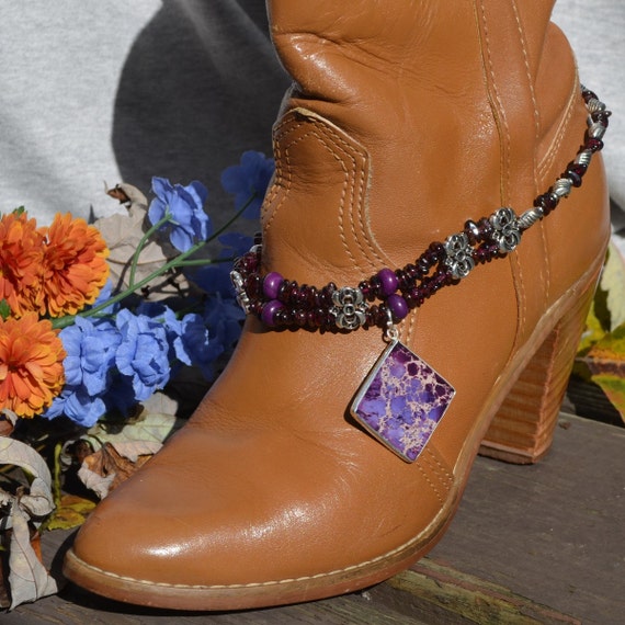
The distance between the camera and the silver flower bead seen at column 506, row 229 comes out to 0.574 m.
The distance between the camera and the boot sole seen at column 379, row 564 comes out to 0.548 m.
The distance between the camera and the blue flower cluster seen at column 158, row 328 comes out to 0.651 m.
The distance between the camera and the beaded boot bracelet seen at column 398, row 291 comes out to 0.557 m.
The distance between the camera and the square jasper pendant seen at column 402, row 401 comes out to 0.553 m.
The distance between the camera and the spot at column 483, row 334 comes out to 0.580 m.
